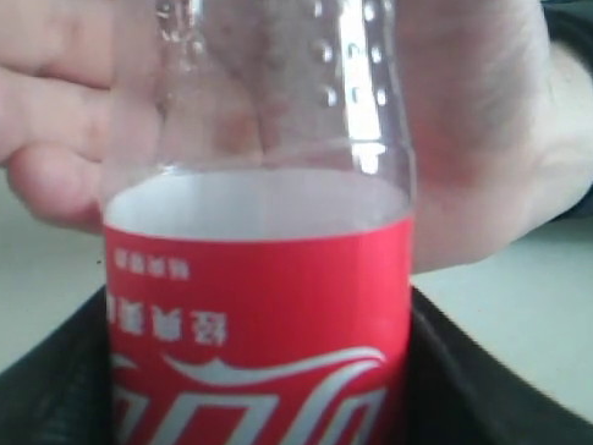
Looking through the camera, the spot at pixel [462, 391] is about 83 mm away.
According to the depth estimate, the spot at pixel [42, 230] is 212 mm from the camera.
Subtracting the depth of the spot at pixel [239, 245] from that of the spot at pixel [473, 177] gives 72 mm.
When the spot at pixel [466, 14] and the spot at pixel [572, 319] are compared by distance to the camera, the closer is the spot at pixel [466, 14].
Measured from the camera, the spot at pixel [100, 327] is 95 mm away.
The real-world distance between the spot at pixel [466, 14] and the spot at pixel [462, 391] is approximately 81 mm.
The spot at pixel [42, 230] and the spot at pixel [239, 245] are 154 mm apart.
